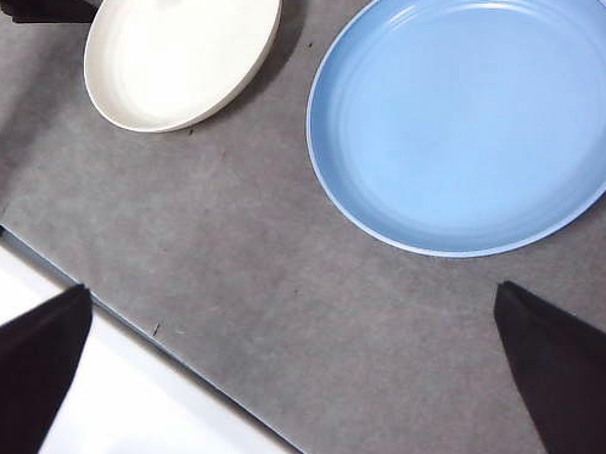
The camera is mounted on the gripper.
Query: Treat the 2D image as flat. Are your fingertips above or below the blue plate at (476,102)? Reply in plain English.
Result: In the 2D image, the fingertips are below the blue plate at (476,102).
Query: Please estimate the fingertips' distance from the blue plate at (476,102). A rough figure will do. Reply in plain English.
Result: The Euclidean distance from the gripper fingertips to the blue plate at (476,102) is 27 centimetres.
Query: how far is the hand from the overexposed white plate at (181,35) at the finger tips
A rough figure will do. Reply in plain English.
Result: Measured from the fingertips, the overexposed white plate at (181,35) is 41 centimetres away.
